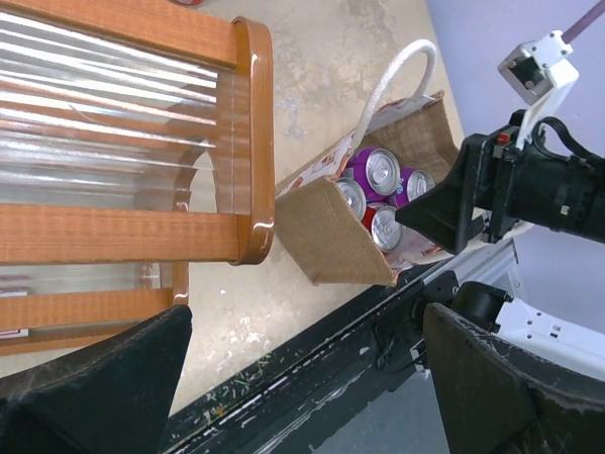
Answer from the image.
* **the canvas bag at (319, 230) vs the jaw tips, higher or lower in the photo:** higher
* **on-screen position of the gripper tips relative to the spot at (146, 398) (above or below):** above
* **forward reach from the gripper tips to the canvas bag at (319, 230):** 223 mm
